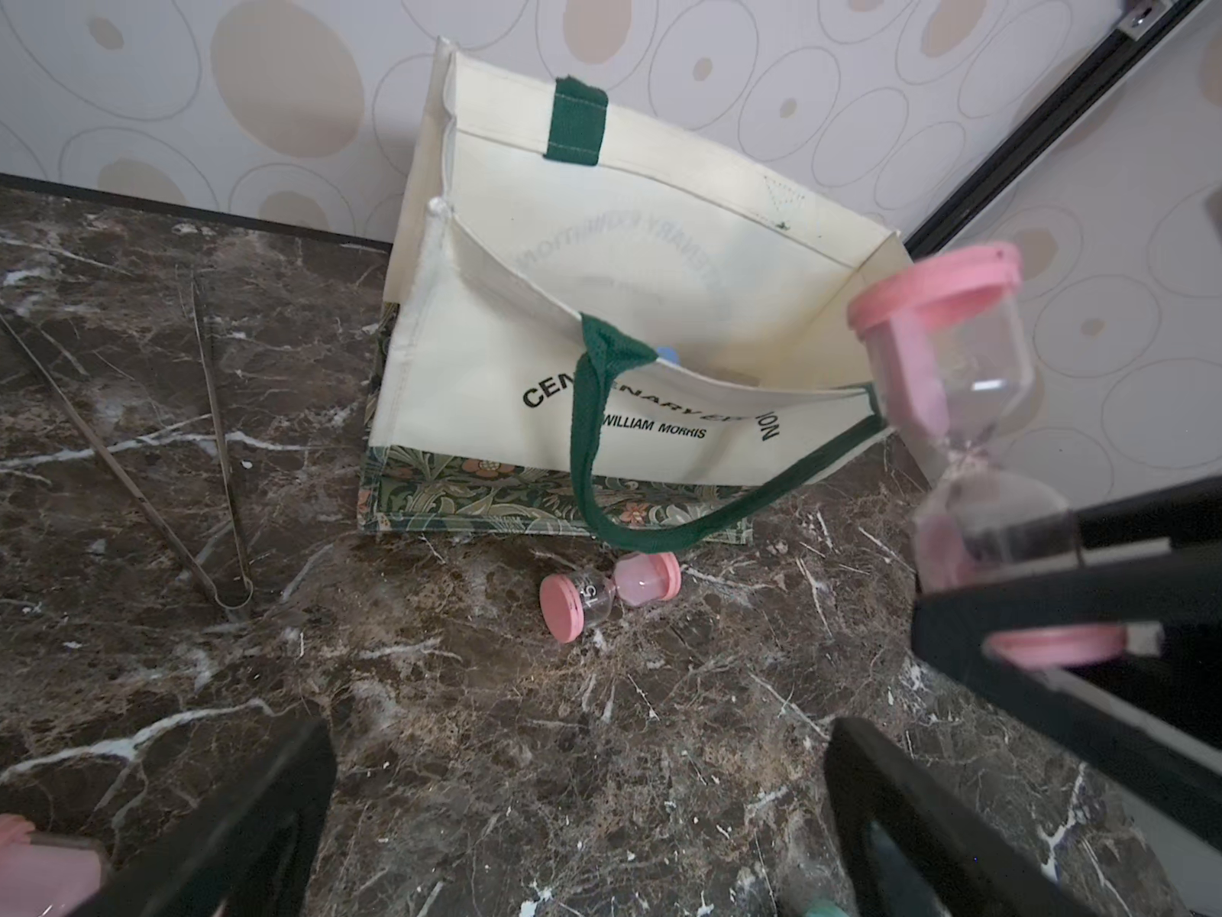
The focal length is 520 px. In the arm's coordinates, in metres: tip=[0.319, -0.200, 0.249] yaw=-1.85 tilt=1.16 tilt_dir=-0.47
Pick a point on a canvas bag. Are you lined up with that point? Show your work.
Canvas bag: pixel (644, 263)
Spot straight below the gripper: (398, 831)
Offset right in the picture ≈ 0.094 m
Offset up in the picture ≈ 0.328 m
Picture right, in the arm's axes = (cos(yaw), sin(yaw)) = (cos(-1.85), sin(-1.85)) = (-0.276, -0.961)
Picture up, in the arm's axes = (-sin(yaw), cos(yaw)) = (0.961, -0.276)
Move = offset right * picture right + offset up * picture up = 0.094 * (-0.276, -0.961) + 0.328 * (0.961, -0.276) = (0.289, -0.181) m
New position = tip + move = (0.319, -0.200) + (0.289, -0.181) = (0.608, -0.381) m
Length of the move = sqrt(0.289^2 + (-0.181)^2) = 0.341 m
Lined up (within 0.02 m)? 0.341 >= 0.02, so no
